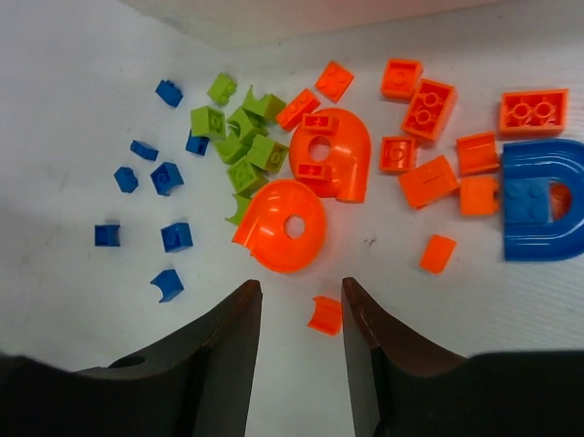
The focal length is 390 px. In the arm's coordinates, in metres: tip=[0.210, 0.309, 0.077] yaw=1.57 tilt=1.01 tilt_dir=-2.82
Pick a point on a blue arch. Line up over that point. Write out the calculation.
Blue arch: pixel (567, 161)
Going straight down, the gripper lands at: (354, 279)
Gap right in the image ≈ 0.094 m
Gap up in the image ≈ 0.046 m
Image right, in the arm's axes = (cos(yaw), sin(yaw)) = (cos(1.57), sin(1.57)) = (0.001, 1.000)
Image up, in the arm's axes = (-sin(yaw), cos(yaw)) = (-1.000, 0.001)
Move = gap right × image right + gap up × image up = 0.094 × (0.001, 1.000) + 0.046 × (-1.000, 0.001) = (-0.046, 0.094) m
Goal = tip + move = (0.210, 0.309) + (-0.046, 0.094) = (0.164, 0.403) m
Distance to move = √((-0.046)² + 0.094²) = 0.105 m
Lined up before the move (within 0.02 m)? 0.105 ≥ 0.02, so no
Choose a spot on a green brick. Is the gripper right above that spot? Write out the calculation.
Green brick: pixel (248, 179)
Going straight down, the gripper lands at: (354, 279)
Gap right in the image ≈ -0.056 m
Gap up in the image ≈ 0.055 m
Image right, in the arm's axes = (cos(yaw), sin(yaw)) = (cos(1.57), sin(1.57)) = (0.001, 1.000)
Image up, in the arm's axes = (-sin(yaw), cos(yaw)) = (-1.000, 0.001)
Move = gap right × image right + gap up × image up = -0.056 × (0.001, 1.000) + 0.055 × (-1.000, 0.001) = (-0.055, -0.056) m
Goal = tip + move = (0.210, 0.309) + (-0.055, -0.056) = (0.155, 0.253) m
Distance to move = √((-0.055)² + (-0.056)²) = 0.078 m
Lined up (within 0.02 m)? 0.078 ≥ 0.02, so no
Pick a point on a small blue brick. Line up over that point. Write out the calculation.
Small blue brick: pixel (166, 176)
Going straight down, the gripper lands at: (354, 279)
Gap right in the image ≈ -0.121 m
Gap up in the image ≈ 0.064 m
Image right, in the arm's axes = (cos(yaw), sin(yaw)) = (cos(1.57), sin(1.57)) = (0.001, 1.000)
Image up, in the arm's axes = (-sin(yaw), cos(yaw)) = (-1.000, 0.001)
Move = gap right × image right + gap up × image up = -0.121 × (0.001, 1.000) + 0.064 × (-1.000, 0.001) = (-0.064, -0.121) m
Goal = tip + move = (0.210, 0.309) + (-0.064, -0.121) = (0.146, 0.188) m
Distance to move = √((-0.064)² + (-0.121)²) = 0.137 m
Lined up before the move (within 0.02 m)? 0.137 ≥ 0.02, so no
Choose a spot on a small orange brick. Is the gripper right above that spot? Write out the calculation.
Small orange brick: pixel (439, 249)
Going straight down, the gripper lands at: (354, 279)
Gap right in the image ≈ 0.045 m
Gap up in the image ≈ 0.014 m
Image right, in the arm's axes = (cos(yaw), sin(yaw)) = (cos(1.57), sin(1.57)) = (0.001, 1.000)
Image up, in the arm's axes = (-sin(yaw), cos(yaw)) = (-1.000, 0.001)
Move = gap right × image right + gap up × image up = 0.045 × (0.001, 1.000) + 0.014 × (-1.000, 0.001) = (-0.014, 0.045) m
Goal = tip + move = (0.210, 0.309) + (-0.014, 0.045) = (0.196, 0.354) m
Distance to move = √((-0.014)² + 0.045²) = 0.047 m
Lined up (within 0.02 m)? 0.047 ≥ 0.02, so no
